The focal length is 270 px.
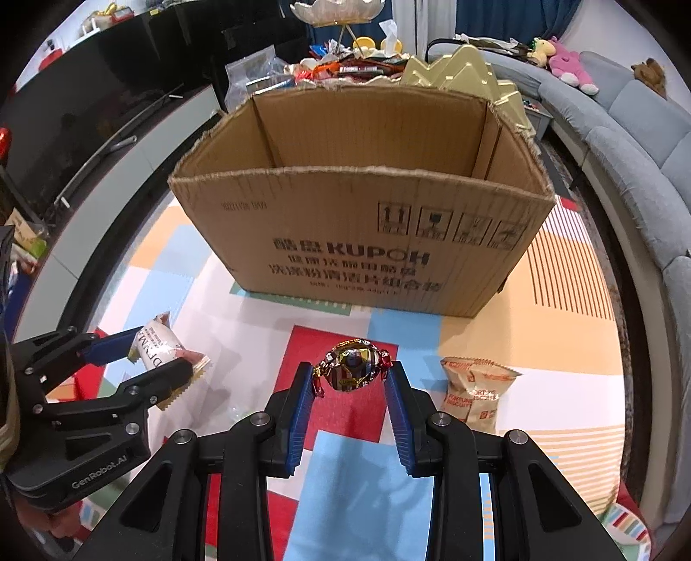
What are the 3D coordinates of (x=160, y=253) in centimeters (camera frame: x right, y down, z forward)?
(-27.8, -6.4, 31.7)

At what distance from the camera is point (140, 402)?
0.312 ft

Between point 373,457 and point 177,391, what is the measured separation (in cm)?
15.2

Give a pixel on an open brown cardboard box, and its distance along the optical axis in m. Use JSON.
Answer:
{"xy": [363, 233], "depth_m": 0.151}

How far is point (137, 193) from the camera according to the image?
0.906 metres

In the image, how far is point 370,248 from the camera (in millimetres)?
162

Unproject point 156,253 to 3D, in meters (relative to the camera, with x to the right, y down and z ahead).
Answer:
(-0.290, -0.066, 0.319)

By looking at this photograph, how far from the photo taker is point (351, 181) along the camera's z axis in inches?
4.62

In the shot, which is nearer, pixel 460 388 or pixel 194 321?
pixel 460 388

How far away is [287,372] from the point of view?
8.79 inches

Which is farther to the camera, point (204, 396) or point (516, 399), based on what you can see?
point (204, 396)

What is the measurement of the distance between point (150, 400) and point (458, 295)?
21.8 cm

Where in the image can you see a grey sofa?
(626, 143)

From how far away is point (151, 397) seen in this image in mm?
107

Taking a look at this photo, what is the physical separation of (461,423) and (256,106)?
11.69 inches

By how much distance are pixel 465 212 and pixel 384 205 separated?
0.135 ft

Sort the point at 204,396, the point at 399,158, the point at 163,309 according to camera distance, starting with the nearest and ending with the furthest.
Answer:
1. the point at 204,396
2. the point at 399,158
3. the point at 163,309

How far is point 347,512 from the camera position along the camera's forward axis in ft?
0.526

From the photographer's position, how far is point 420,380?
0.690 ft
